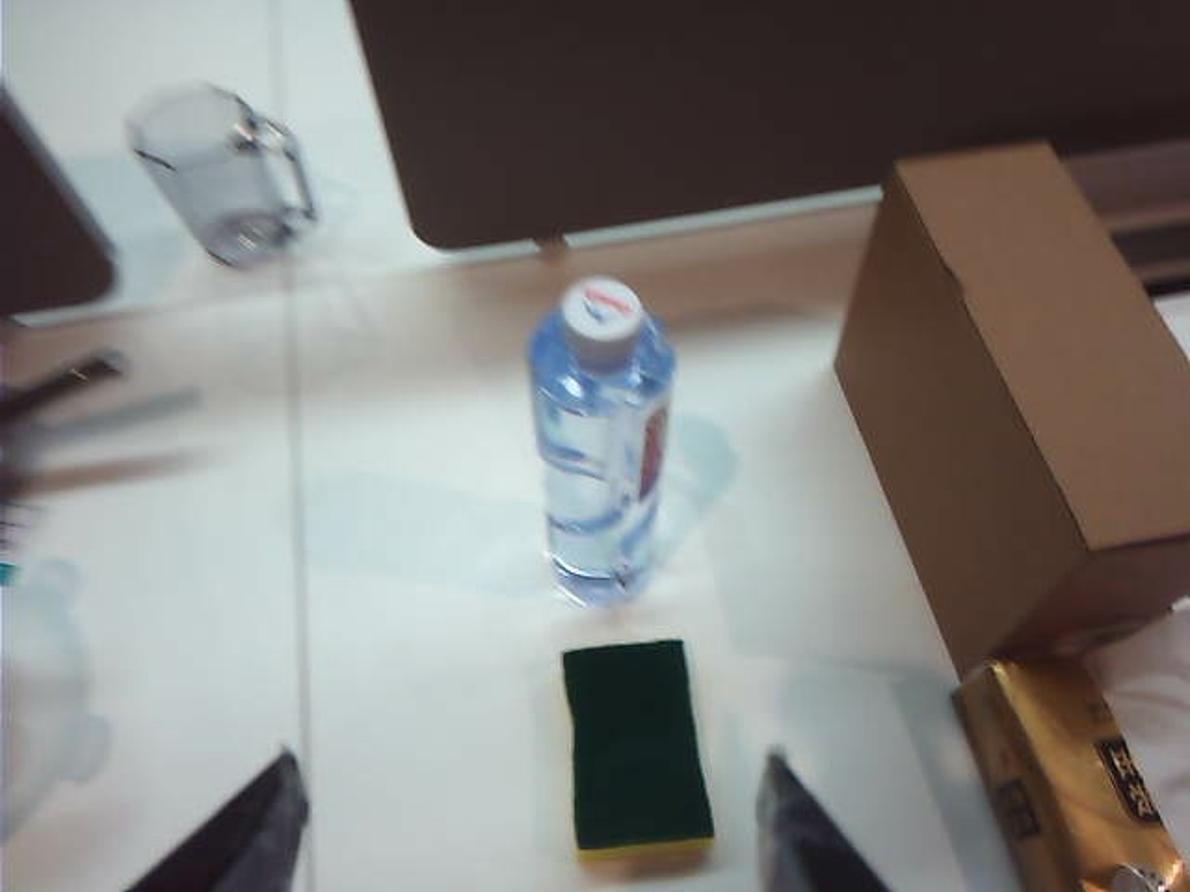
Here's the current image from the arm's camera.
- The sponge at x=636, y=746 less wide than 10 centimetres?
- yes
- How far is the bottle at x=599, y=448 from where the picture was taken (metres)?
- approx. 0.364 metres
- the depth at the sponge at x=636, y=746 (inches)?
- approx. 17.6 inches
